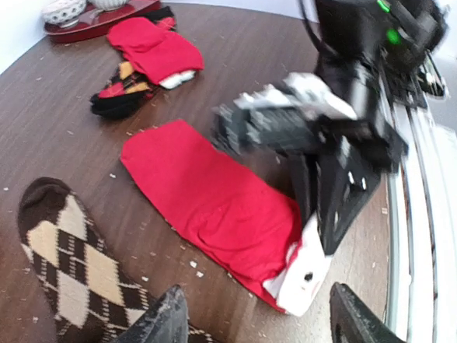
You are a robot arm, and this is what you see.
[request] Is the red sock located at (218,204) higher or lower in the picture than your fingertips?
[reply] The red sock located at (218,204) is higher in the picture.
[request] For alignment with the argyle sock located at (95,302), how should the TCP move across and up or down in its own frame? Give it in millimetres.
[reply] The gripper should go 124 mm to the left and 74 mm down.
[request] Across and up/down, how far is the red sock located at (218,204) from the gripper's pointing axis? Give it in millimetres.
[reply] The in-plane displacement from the gripper axis to the red sock located at (218,204) amounts to 34 mm to the left and 37 mm down.
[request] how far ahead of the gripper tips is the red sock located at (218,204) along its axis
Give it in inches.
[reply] 4.7 in ahead.
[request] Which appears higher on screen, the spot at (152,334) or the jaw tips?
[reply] The jaw tips are higher in the picture.
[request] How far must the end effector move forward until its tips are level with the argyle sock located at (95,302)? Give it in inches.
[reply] 1.2 in ahead.
